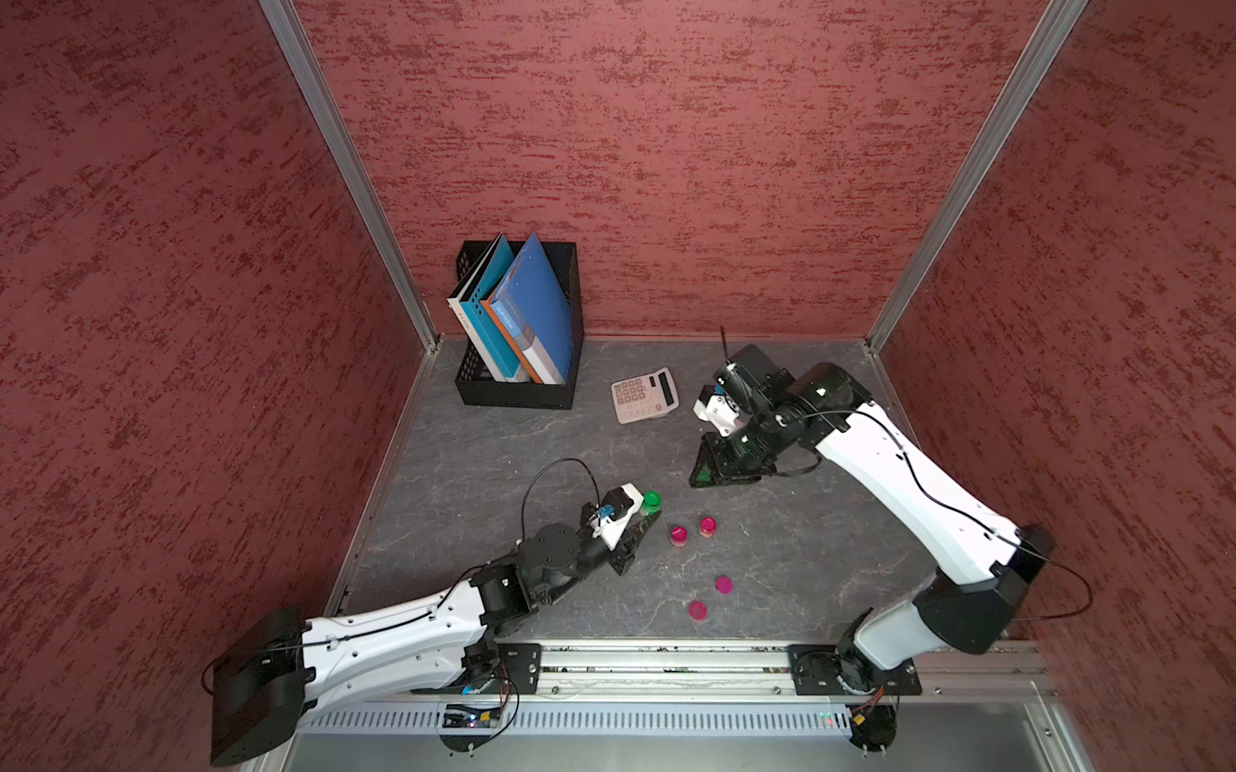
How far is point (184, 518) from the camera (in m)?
0.583
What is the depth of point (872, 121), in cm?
84.5
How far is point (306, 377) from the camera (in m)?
0.799
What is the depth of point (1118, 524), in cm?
64.5
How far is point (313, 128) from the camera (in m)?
0.819
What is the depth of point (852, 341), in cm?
122.8
